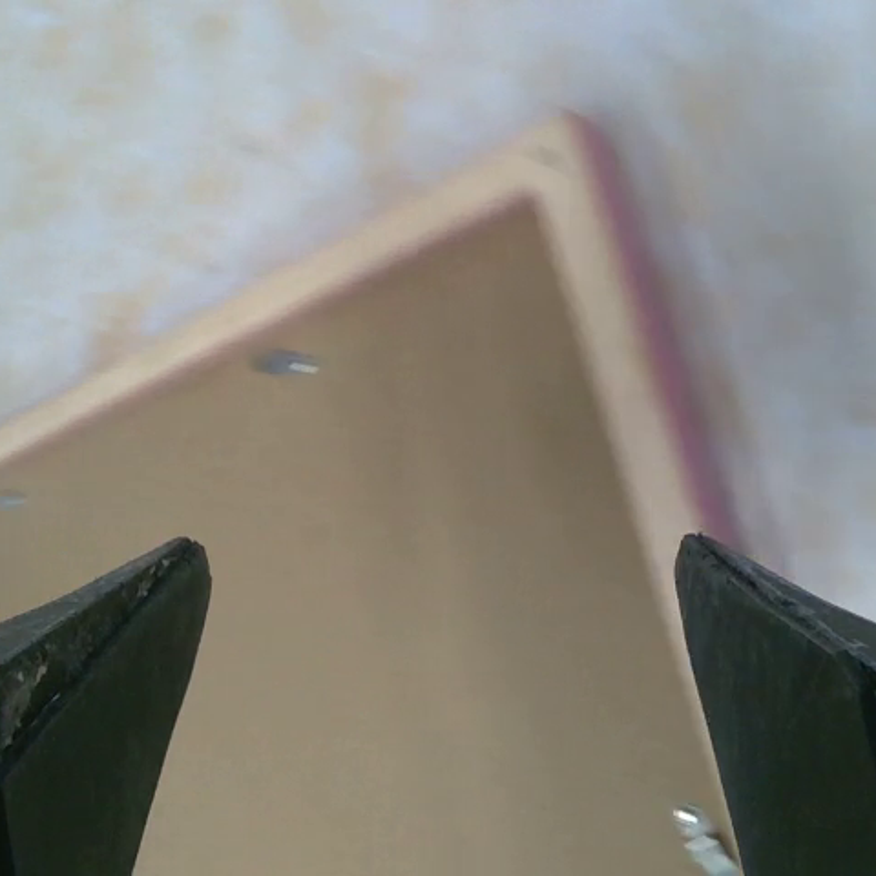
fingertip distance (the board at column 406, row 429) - 12 centimetres
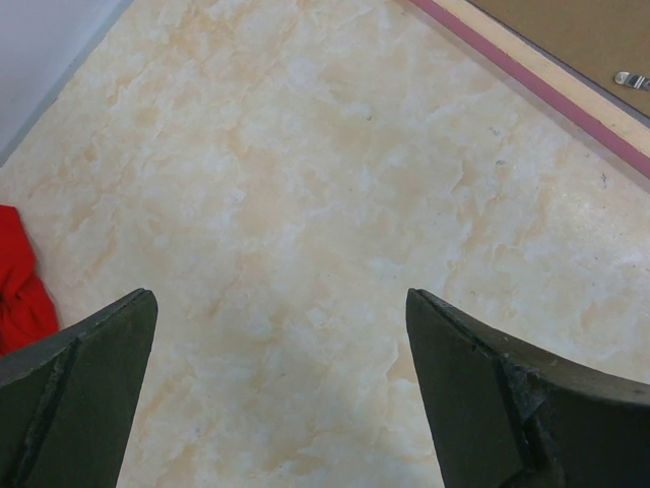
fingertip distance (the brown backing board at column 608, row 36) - 35 centimetres
